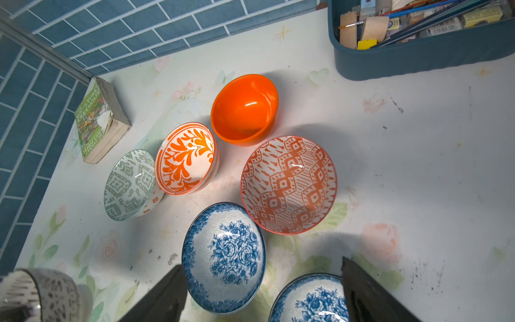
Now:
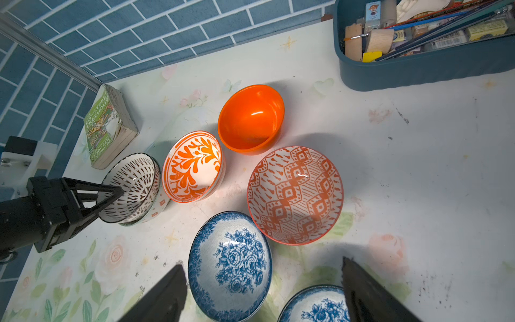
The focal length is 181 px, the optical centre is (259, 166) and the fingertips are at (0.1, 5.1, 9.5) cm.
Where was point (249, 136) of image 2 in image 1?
[243, 127]
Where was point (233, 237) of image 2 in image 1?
[227, 229]
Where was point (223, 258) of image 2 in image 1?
[217, 250]
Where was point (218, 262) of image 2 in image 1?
[212, 254]
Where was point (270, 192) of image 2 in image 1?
[264, 183]
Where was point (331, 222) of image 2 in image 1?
[325, 210]
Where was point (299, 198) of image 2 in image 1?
[293, 188]
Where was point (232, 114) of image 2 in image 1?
[225, 105]
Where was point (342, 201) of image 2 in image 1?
[335, 190]
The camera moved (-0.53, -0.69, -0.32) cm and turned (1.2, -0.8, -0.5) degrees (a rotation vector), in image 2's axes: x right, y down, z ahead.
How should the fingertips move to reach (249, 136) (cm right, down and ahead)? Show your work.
Match in image 1: (243, 127)
Lens distortion: small
Corrected for the turn = (243, 127) rotated by (-1.2, 0.8, 0.5) degrees = (246, 131)
Parallax in y = 131 - 136 = -5 px, too small to triangulate
Estimated depth ≈ 32.6 cm
Right of the camera ≈ -1.7 cm
Down from the camera ≈ -5.0 cm
Offset = (right, down, depth) - fingertips = (-1.7, -5.0, 32.6) - (0.1, 5.1, 9.5) = (-1.8, -10.1, 23.1) cm
Would the fingertips close on that exact spot? no
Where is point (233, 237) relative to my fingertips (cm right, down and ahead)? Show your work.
Match in image 1: (227, 229)
Lens distortion: small
Corrected for the turn = (227, 229) rotated by (-1.2, 0.8, 0.5) degrees = (229, 233)
Parallax in x = 229 - 233 = -4 px, too small to triangulate
Estimated depth ≈ 27.5 cm
Right of the camera ≈ -4.0 cm
Down from the camera ≈ 10.1 cm
Offset = (right, down, depth) - fingertips = (-4.0, 10.1, 27.5) - (0.1, 5.1, 9.5) = (-4.1, 5.0, 18.0) cm
Would the fingertips close on that exact spot? no
